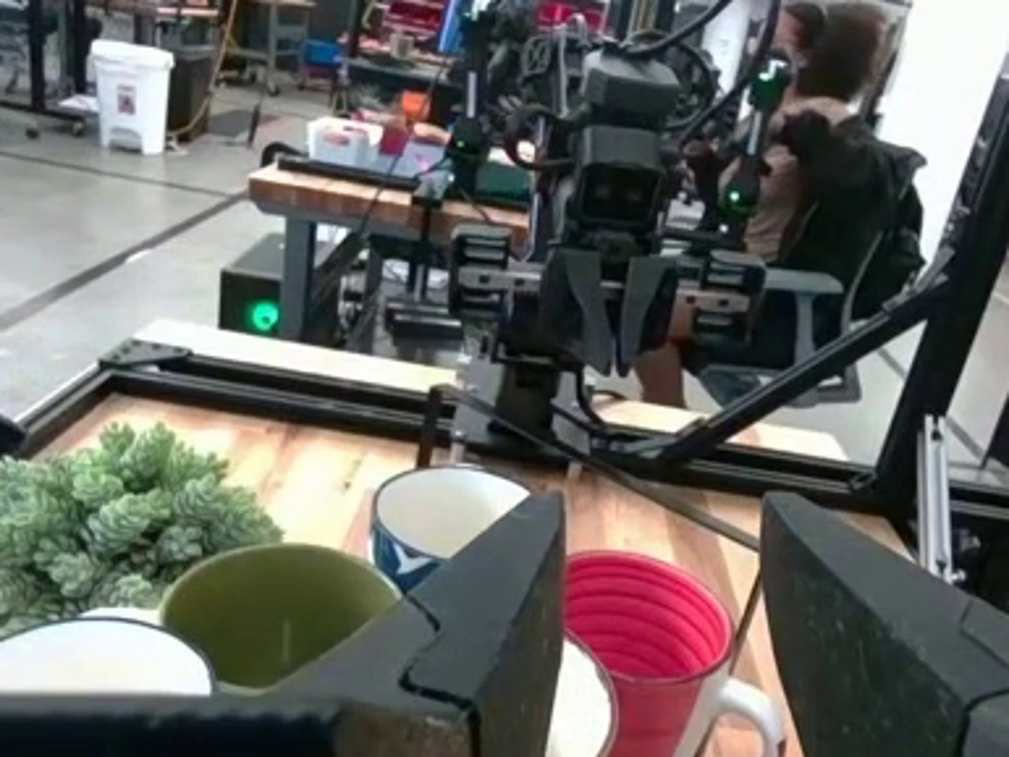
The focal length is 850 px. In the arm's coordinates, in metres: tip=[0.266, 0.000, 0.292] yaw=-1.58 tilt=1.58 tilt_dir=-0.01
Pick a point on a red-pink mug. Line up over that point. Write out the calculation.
Red-pink mug: at (648, 622)
Spot straight below the gripper: below the picture
Gap right in the picture ≈ 0.043 m
Gap up in the picture ≈ 0.230 m
Picture right, in the arm's axes = (cos(yaw), sin(yaw)) = (cos(-1.58), sin(-1.58)) = (-0.009, -1.000)
Picture up, in the arm's axes = (-sin(yaw), cos(yaw)) = (1.000, -0.009)
Move = gap right × picture right + gap up × picture up = 0.043 × (-0.009, -1.000) + 0.230 × (1.000, -0.009) = (0.230, -0.045) m
Goal = tip + move = (0.266, 0.000) + (0.230, -0.045) = (0.496, -0.045) m
Distance to move = √(0.230² + (-0.045)²) = 0.234 m
Lined up to begin with (within 0.02 m)? 0.234 ≥ 0.02, so no
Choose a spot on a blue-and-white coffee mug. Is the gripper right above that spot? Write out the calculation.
Blue-and-white coffee mug: at (438, 504)
Spot straight below the gripper: below the picture
Gap right in the picture ≈ -0.061 m
Gap up in the picture ≈ 0.266 m
Picture right, in the arm's axes = (cos(yaw), sin(yaw)) = (cos(-1.58), sin(-1.58)) = (-0.009, -1.000)
Picture up, in the arm's axes = (-sin(yaw), cos(yaw)) = (1.000, -0.009)
Move = gap right × picture right + gap up × picture up = -0.061 × (-0.009, -1.000) + 0.266 × (1.000, -0.009) = (0.267, 0.059) m
Goal = tip + move = (0.266, 0.000) + (0.267, 0.059) = (0.533, 0.059) m
Distance to move = √(0.267² + 0.059²) = 0.273 m
Lined up (within 0.02 m)? 0.273 ≥ 0.02, so no
